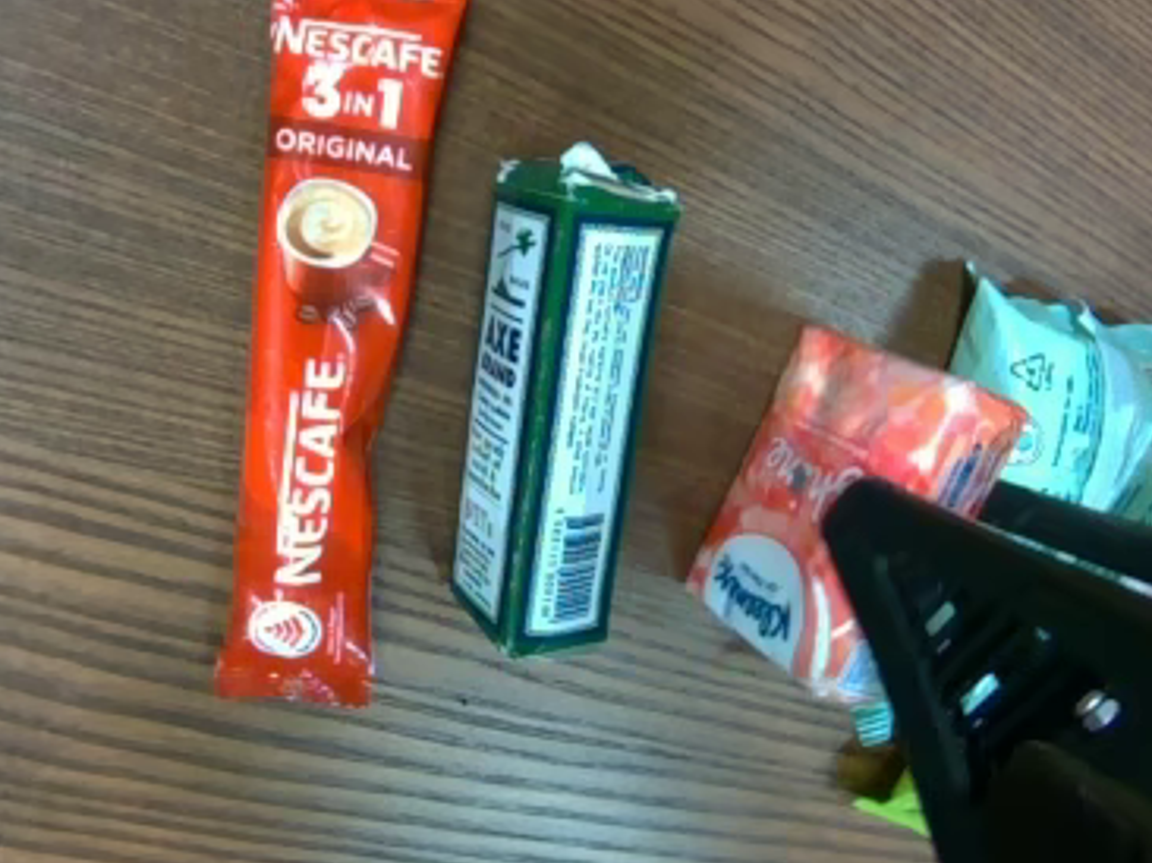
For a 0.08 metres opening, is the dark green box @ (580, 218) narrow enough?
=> Yep.
